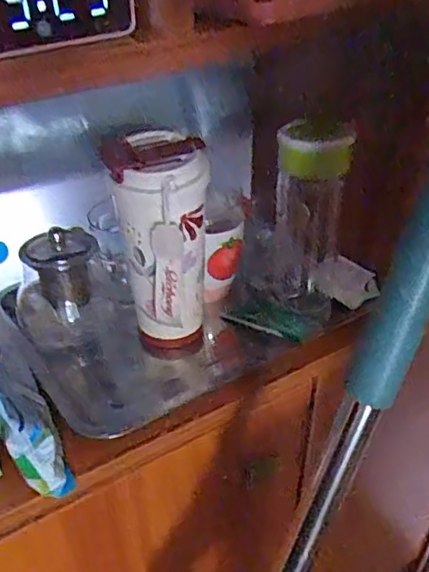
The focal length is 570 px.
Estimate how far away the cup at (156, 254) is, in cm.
54.2
